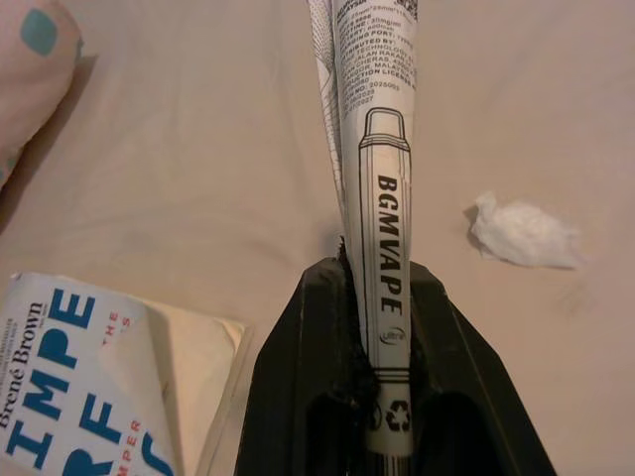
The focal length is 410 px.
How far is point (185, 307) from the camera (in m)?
0.310
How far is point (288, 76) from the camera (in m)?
0.406
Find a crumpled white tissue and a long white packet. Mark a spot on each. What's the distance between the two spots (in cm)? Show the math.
Crumpled white tissue: at (525, 233), depth ≈ 26.1 cm
Long white packet: at (382, 149), depth ≈ 7.1 cm
Difference in the image plane ≈ 12.4 cm
Depth difference = 26.1 - 7.1 = 19.0 cm
Distance = √(difference in the image plane² + depth difference²) = √(12.4² + 19.0²) = 22.7 cm
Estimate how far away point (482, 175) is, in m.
0.303
